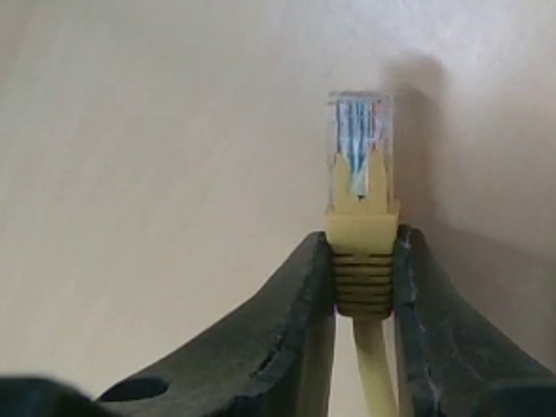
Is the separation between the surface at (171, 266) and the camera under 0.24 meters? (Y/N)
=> Y
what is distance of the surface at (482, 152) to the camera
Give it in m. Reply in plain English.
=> Somewhere near 0.136 meters.
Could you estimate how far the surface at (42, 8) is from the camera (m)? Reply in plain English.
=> About 0.178 meters from the camera.
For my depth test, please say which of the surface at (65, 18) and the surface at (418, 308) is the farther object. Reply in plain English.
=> The surface at (65, 18) is further away.
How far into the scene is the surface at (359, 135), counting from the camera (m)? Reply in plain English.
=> I'd say 0.134 meters.
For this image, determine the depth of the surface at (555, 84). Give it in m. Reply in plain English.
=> Maybe 0.124 meters.
